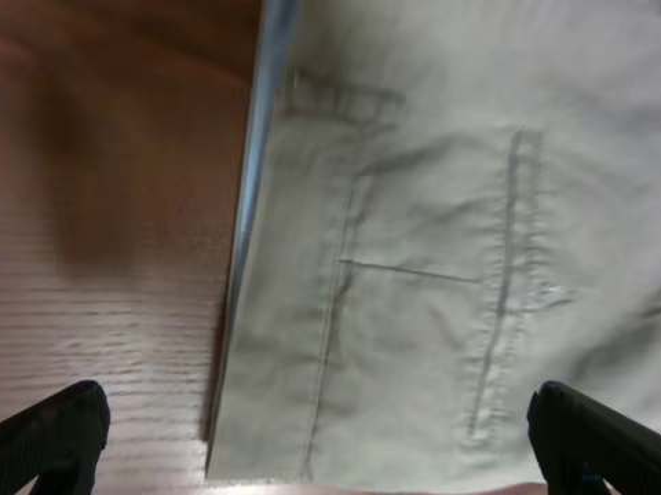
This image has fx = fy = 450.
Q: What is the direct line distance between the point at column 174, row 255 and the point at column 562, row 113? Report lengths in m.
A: 0.204 m
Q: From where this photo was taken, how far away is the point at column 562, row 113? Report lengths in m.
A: 0.232 m
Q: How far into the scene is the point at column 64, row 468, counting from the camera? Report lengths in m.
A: 0.082 m
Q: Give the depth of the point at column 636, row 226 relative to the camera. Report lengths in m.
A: 0.259 m
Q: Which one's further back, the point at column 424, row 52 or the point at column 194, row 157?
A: The point at column 424, row 52
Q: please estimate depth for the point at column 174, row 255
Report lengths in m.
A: 0.177 m
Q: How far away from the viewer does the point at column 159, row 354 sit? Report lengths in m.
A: 0.179 m
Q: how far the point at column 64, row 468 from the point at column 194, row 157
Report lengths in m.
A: 0.121 m
